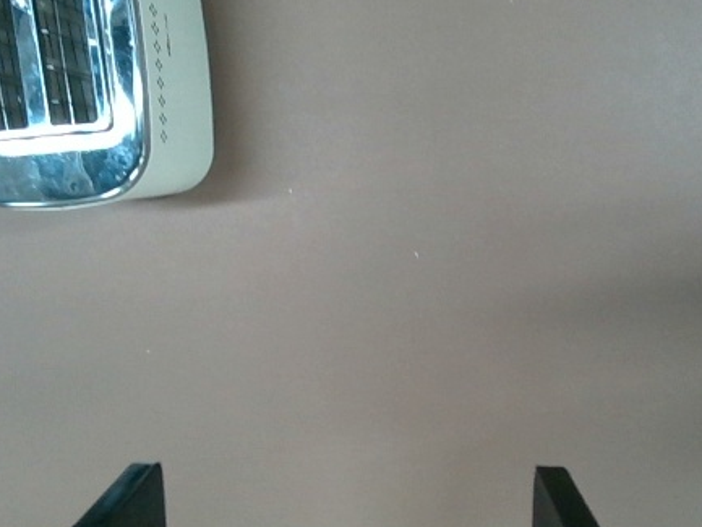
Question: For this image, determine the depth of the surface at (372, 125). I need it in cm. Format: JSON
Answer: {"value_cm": 60.6}

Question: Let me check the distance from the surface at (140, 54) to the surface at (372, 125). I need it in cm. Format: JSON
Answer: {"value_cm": 22.9}

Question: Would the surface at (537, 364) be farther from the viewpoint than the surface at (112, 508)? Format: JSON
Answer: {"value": true}

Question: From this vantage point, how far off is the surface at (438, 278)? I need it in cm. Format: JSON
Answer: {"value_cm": 62.2}

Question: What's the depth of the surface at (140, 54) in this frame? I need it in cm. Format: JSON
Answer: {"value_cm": 45.3}

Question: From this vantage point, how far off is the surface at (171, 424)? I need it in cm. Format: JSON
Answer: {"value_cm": 67.4}

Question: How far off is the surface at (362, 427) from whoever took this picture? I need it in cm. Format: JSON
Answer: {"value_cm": 65.3}

